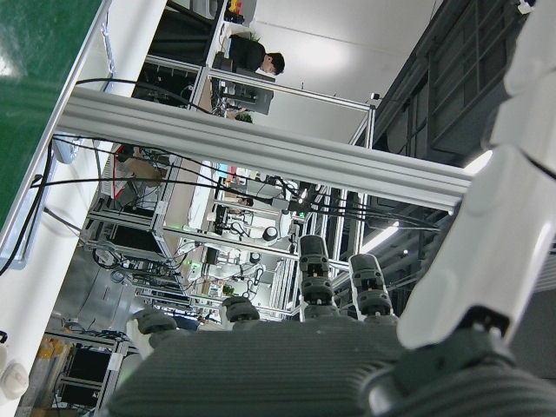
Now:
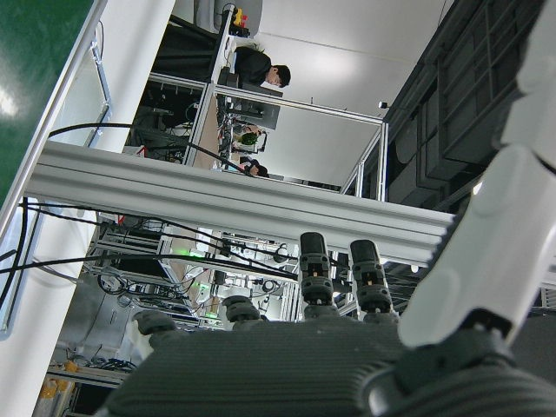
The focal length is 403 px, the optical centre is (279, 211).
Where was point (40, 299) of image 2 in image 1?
[48, 244]
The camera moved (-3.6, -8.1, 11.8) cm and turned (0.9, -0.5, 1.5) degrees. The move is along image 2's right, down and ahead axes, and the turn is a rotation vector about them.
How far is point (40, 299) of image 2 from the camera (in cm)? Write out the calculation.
In image 1: (48, 244)
Lens distortion: small
Corrected for the turn = (48, 244) rotated by (-0.9, 0.5, -1.5) degrees = (53, 256)
Disparity in y = 256 - 299 = -43 px
Pixels from centre = 256 - 211 = 45 px
Depth = (focal length * move down - pixels from centre * move ahead) / disparity = (403 * (-8.1) - 45 * 11.8) / (-43) = (-3264.3 - 531) / (-43) = -3795.3 / (-43) = 88.3 cm
